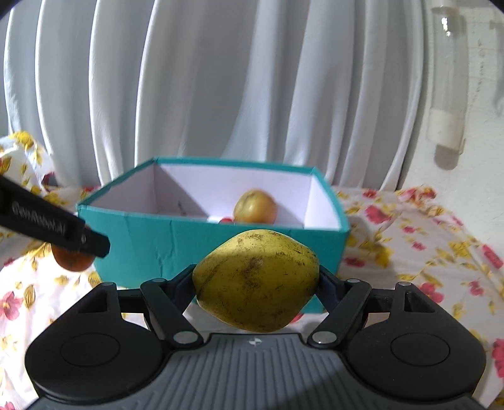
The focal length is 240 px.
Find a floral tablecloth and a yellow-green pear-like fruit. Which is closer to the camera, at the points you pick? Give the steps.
Floral tablecloth: at (409, 252), depth ≈ 35.3 cm
Yellow-green pear-like fruit: at (256, 280), depth ≈ 10.0 cm
Comparison: 10.0 < 35.3
Closer to the camera: yellow-green pear-like fruit
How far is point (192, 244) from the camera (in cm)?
20.5
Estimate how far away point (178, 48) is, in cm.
37.7
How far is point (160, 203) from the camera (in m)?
0.423
